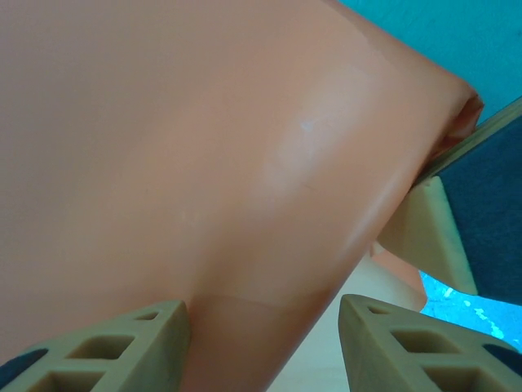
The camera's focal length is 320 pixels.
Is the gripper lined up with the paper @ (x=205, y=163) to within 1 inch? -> no
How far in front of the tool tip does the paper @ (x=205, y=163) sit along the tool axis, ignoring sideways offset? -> roughly 2.0 centimetres
